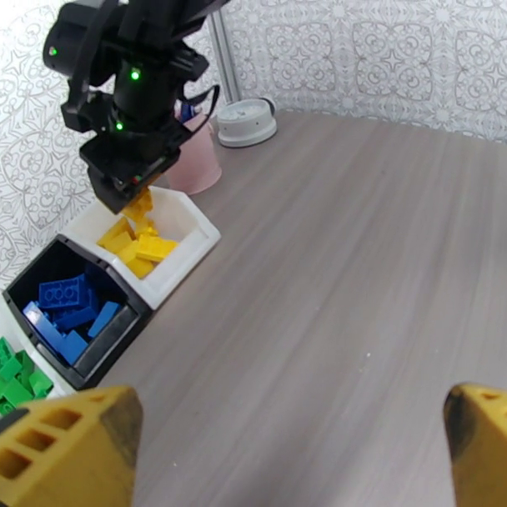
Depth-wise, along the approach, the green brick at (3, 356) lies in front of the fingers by 13 centimeters.
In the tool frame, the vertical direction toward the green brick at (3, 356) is down.
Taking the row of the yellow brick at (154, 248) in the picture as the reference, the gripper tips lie below it.
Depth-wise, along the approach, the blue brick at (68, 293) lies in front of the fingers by 22 centimeters.
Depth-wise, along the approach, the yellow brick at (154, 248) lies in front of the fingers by 29 centimeters.
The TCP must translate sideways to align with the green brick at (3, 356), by 34 centimeters to the left.
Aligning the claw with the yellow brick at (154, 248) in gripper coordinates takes 16 centimeters to the left and 11 centimeters down.
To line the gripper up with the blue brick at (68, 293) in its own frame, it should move 26 centimeters to the left and 13 centimeters down.
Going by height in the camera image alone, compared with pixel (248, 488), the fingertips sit higher.
